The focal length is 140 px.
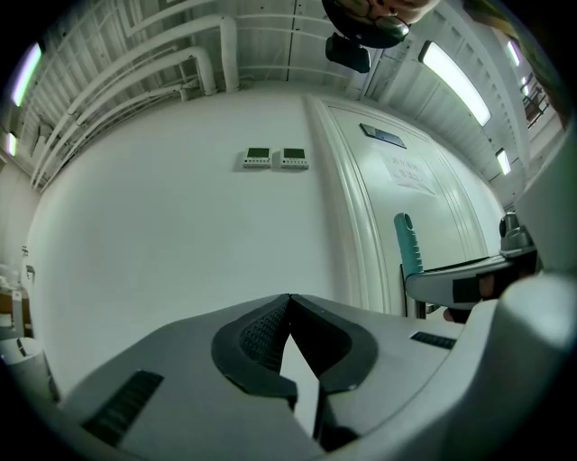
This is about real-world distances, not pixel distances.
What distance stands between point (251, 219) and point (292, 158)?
0.763ft

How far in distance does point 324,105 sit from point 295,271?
0.898 metres

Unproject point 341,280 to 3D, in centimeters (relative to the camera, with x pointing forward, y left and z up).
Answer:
(28.3, -11.7, -11.5)

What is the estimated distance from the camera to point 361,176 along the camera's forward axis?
1.359ft

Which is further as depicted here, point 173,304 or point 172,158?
point 172,158

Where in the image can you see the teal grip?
(408, 242)

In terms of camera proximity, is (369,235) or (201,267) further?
(369,235)

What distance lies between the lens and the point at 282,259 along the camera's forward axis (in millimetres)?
290

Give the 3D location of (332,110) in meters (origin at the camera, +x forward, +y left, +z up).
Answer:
(0.621, -0.252, 0.695)

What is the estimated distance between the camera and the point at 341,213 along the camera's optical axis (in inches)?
13.36

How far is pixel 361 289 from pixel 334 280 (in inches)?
2.46

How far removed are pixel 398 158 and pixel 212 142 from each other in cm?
81.9

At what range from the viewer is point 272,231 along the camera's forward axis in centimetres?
31.2

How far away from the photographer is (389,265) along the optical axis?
1.015ft

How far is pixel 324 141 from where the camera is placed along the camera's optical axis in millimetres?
452

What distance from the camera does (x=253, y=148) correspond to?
1.312 ft

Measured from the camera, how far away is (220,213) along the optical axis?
31.7cm

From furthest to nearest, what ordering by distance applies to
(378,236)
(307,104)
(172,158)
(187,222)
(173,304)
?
(307,104)
(172,158)
(378,236)
(187,222)
(173,304)
